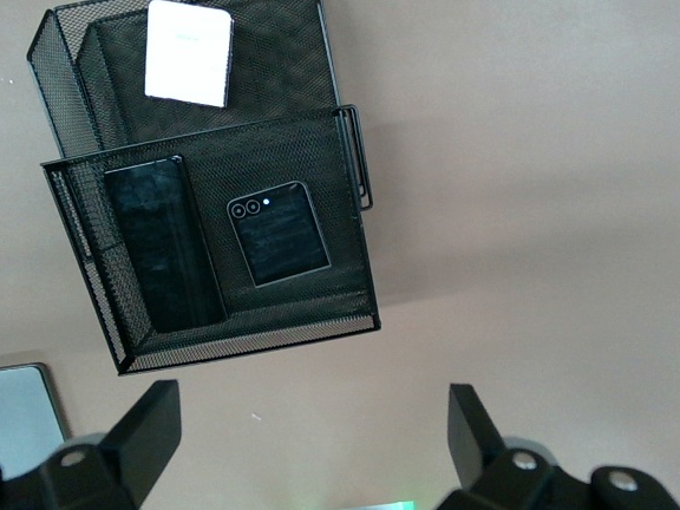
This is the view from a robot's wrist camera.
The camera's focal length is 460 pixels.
**to reach the pale lavender phone located at (188, 51) the gripper should move how much each direction in its frame**
To bring the fingertips to the pale lavender phone located at (188, 51), the gripper must move 5.3 inches to the left, 7.5 inches up and 10.9 inches forward.

**How far to the side of the end effector does the small squarish black phone located at (279, 233) lie?**
The horizontal offset in the image from the tool tip to the small squarish black phone located at (279, 233) is 1.9 inches to the left.

**In a straight line, how far is the long black phone located at (162, 244) from the fingertips?**
Distance from the fingertips to the long black phone located at (162, 244): 11.2 inches.

**What's the forward offset of the small squarish black phone located at (279, 233) from the fingertips along the tool axis?**
The remaining forward travel before the fingers are even with the small squarish black phone located at (279, 233) is 9.7 inches.

